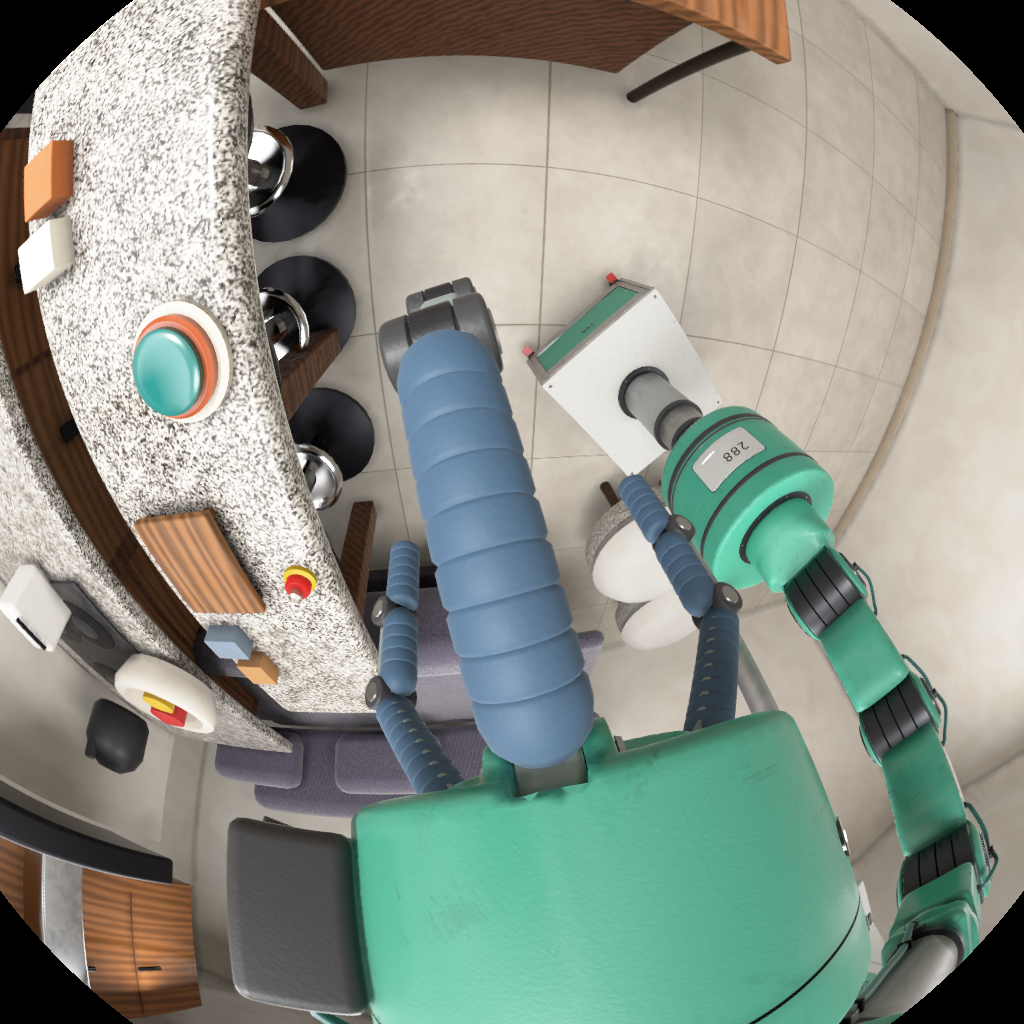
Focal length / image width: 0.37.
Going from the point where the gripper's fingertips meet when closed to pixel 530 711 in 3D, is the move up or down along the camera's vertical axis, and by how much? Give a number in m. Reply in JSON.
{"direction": "down", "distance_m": 0.045}

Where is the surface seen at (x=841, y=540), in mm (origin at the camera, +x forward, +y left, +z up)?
(2581, -2996, -259)

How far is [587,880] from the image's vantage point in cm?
2.6

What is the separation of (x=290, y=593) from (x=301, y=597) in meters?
0.022

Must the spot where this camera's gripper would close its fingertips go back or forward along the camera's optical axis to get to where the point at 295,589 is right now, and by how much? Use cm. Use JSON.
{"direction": "forward", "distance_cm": 43.9}

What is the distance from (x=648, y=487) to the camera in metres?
0.183

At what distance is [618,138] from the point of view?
845mm

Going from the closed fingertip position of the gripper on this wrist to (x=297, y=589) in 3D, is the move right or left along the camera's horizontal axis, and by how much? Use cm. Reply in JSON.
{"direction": "left", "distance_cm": 38.5}

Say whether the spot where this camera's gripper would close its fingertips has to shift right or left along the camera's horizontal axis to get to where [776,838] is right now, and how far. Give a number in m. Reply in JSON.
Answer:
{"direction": "right", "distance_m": 0.038}

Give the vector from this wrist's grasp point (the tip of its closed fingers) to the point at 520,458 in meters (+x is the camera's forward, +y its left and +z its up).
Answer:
(-0.125, -0.007, -0.016)

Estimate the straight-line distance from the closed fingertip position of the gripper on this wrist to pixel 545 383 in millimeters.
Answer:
1032

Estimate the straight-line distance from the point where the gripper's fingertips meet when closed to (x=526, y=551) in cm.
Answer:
13.3

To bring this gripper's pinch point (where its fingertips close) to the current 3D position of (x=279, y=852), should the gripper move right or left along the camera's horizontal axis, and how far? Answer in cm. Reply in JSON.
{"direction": "left", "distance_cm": 3.0}

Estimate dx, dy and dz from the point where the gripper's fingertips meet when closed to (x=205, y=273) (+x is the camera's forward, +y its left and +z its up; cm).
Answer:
(12.6, 37.4, 27.2)

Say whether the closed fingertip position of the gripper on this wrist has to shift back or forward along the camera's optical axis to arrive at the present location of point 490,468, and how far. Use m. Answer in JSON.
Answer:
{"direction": "back", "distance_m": 0.129}

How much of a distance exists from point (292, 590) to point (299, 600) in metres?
0.022

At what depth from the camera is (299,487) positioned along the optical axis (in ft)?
1.836

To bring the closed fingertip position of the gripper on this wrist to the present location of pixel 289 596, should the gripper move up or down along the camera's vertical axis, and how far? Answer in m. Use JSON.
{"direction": "down", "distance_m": 0.177}

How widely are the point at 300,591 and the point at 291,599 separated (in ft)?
0.076

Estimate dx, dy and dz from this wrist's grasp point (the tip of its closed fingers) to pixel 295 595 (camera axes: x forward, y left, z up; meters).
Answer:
(0.432, 0.385, -0.174)
